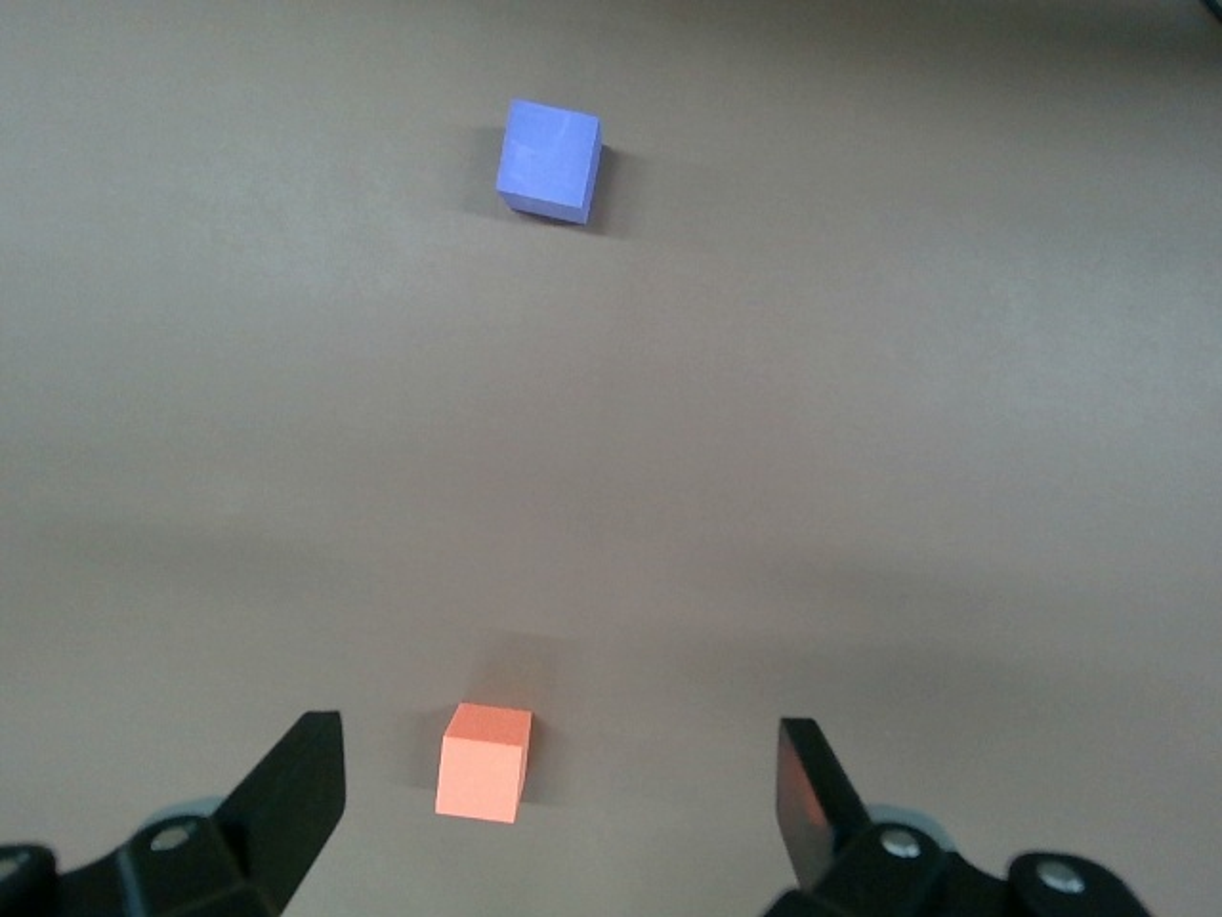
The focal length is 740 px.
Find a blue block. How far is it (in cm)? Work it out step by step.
Location: (554, 144)
Edges: (503, 153), (597, 170)
Apparent span = sqrt((597 - 503)^2 + (170 - 153)^2) = 96 px
Real span ≈ 6.4 cm
Depth = focal length * real span / apparent span = 740 * 6.4 / 96 = 49.3 cm
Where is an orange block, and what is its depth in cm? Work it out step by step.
Location: (485, 744)
Edges: (441, 757), (524, 768)
Apparent span = sqrt((524 - 441)^2 + (768 - 757)^2) = 84 px
Real span ≈ 6.3 cm
Depth = focal length * real span / apparent span = 740 * 6.3 / 84 = 55.5 cm
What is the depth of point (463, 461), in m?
0.581
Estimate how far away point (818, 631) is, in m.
0.599
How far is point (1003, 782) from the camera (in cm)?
61.6
